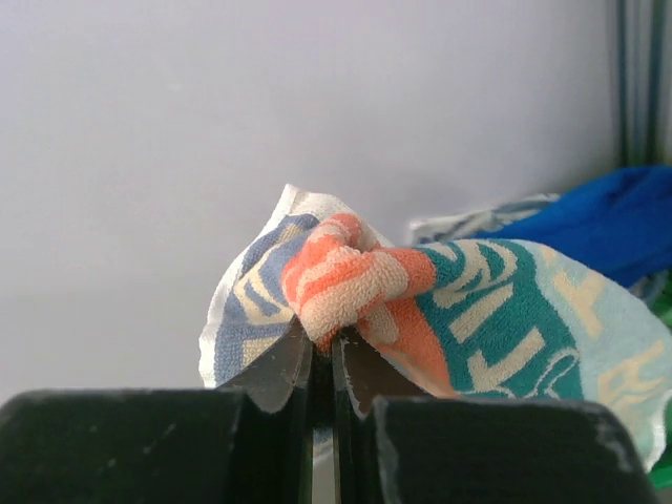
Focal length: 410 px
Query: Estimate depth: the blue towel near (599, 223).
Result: 35.5 centimeters
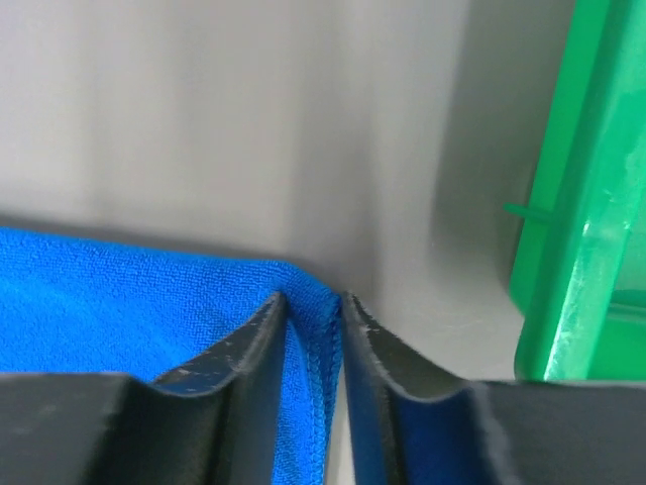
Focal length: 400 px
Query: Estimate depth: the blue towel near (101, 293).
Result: 14.9 centimeters
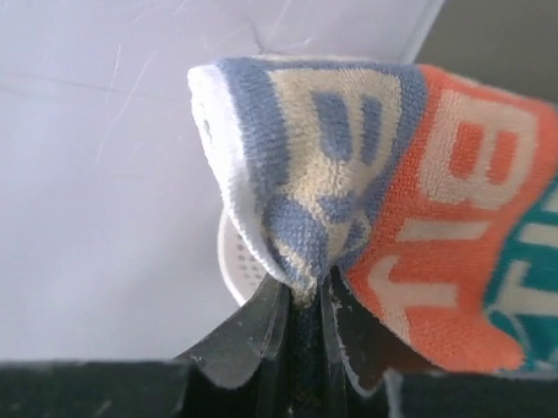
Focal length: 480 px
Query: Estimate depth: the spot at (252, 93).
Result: 11.7 centimeters
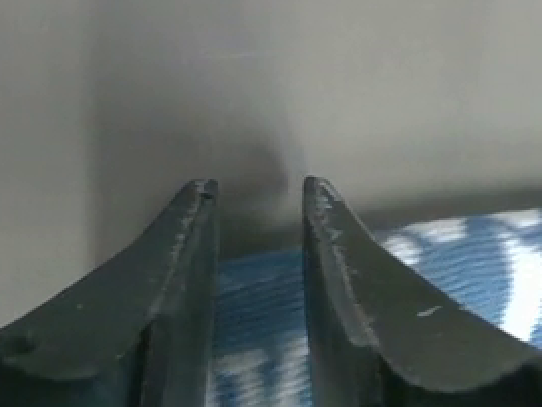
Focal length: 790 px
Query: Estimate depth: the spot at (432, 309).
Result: 8.9 centimeters
